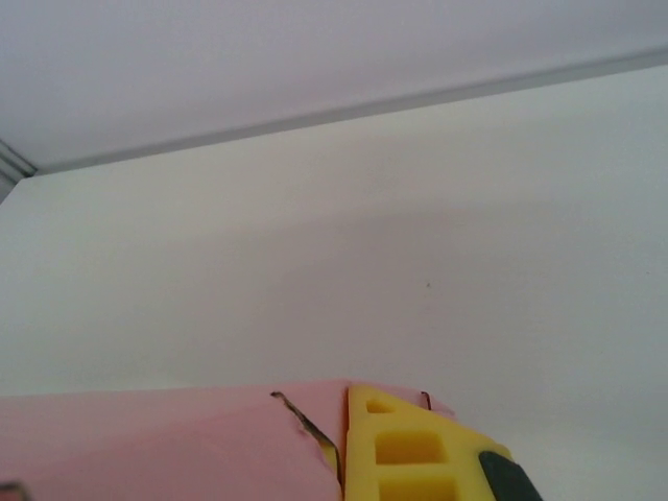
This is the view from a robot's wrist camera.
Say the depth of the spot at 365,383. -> 8.8 inches
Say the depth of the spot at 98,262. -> 15.2 inches
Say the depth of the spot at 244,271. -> 12.1 inches
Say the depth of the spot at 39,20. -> 15.6 inches
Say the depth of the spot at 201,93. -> 17.3 inches
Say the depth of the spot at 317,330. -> 10.0 inches
